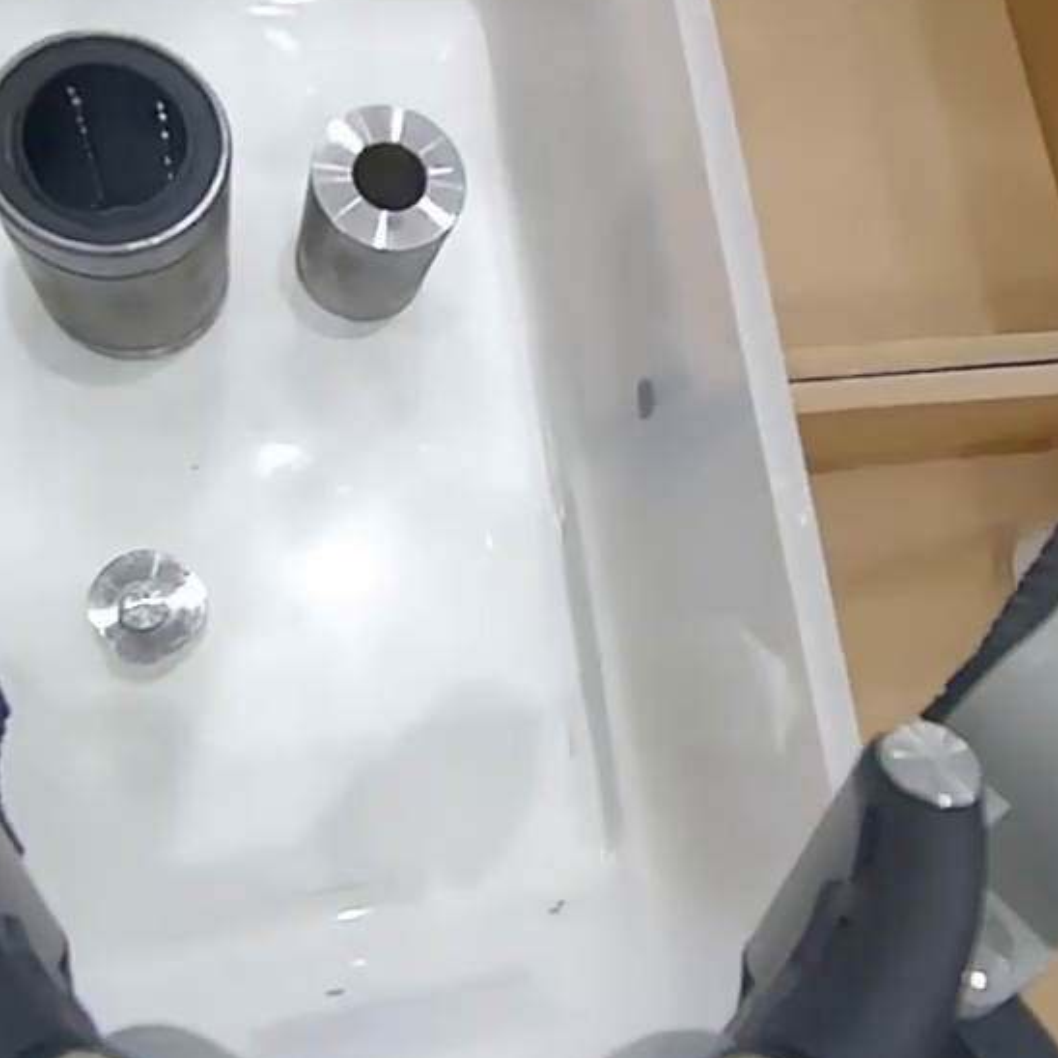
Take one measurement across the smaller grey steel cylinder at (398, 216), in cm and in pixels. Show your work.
Actual span ≈ 3.5 cm
Edges: (306, 201), (452, 226)
Apparent span = √((452 - 306)² + (226 - 201)²) = 148 px
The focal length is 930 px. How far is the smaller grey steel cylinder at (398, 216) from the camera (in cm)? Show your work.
Distance from the camera = focal length × actual span / apparent span = 930 × 3.5 / 148 = 22.0 cm
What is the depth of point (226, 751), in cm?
24.3
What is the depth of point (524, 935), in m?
0.251
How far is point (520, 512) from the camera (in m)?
0.270
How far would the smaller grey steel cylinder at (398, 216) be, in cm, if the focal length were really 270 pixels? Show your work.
Distance from the camera = focal length × actual span / apparent span = 270 × 3.5 / 148 = 6.4 cm
